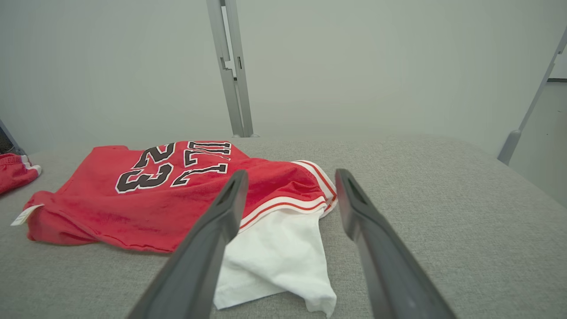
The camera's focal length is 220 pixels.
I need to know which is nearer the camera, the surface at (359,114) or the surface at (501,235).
The surface at (501,235).
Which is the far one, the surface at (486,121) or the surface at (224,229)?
The surface at (486,121).
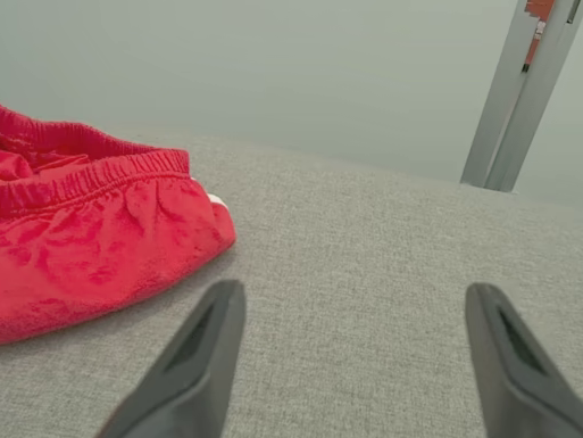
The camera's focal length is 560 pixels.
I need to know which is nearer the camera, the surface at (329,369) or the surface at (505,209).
The surface at (329,369).
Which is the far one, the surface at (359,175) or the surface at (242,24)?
The surface at (242,24).
